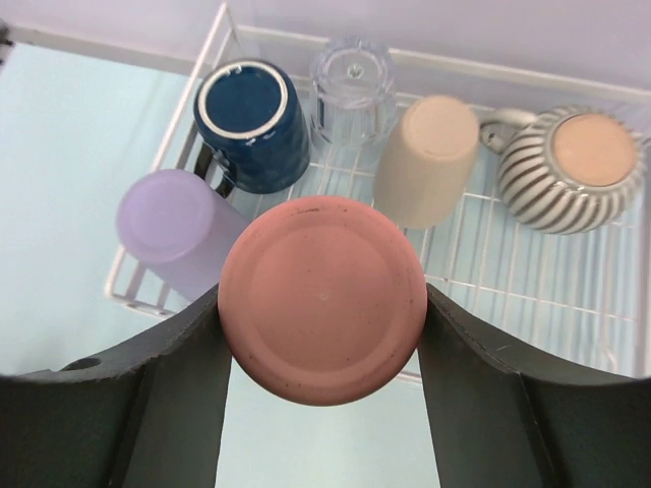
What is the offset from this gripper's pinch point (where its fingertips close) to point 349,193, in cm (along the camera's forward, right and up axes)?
(26.4, 2.1, 7.1)

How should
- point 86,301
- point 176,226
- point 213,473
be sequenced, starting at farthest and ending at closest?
1. point 86,301
2. point 176,226
3. point 213,473

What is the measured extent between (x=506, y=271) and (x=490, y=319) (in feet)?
0.164

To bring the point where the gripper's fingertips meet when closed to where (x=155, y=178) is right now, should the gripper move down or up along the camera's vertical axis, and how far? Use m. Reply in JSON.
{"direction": "up", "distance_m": 0.058}

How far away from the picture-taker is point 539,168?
295 millimetres

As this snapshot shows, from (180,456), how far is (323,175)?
33.6 cm

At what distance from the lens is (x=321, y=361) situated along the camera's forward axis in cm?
11.3

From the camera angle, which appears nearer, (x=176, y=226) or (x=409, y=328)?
(x=409, y=328)

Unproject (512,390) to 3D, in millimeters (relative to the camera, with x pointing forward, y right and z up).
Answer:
(68, 31, -25)

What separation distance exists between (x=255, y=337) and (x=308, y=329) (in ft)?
0.050

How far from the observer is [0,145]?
0.452 m

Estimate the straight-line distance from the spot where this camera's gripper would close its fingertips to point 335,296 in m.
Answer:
0.035

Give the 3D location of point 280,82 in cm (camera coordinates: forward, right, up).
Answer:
(30.8, -3.9, 12.7)

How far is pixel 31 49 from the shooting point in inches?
19.26

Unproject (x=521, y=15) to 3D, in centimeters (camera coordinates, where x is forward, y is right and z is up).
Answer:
(31.1, 15.1, 18.2)

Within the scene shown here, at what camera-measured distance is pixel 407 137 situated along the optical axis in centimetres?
26.8

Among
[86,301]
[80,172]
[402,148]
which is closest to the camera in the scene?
[402,148]

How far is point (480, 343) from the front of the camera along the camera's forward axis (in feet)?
0.290

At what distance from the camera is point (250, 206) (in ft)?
1.337

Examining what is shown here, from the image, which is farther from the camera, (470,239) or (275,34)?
(470,239)

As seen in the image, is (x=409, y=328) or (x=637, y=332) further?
(x=637, y=332)

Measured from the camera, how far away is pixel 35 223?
42.4cm

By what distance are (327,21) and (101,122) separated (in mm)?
285

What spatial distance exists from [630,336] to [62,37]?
2.347 feet

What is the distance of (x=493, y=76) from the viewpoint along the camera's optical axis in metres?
0.330

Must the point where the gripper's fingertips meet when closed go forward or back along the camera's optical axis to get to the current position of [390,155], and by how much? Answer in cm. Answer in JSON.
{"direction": "forward", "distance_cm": 14.7}

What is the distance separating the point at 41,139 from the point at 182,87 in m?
0.172
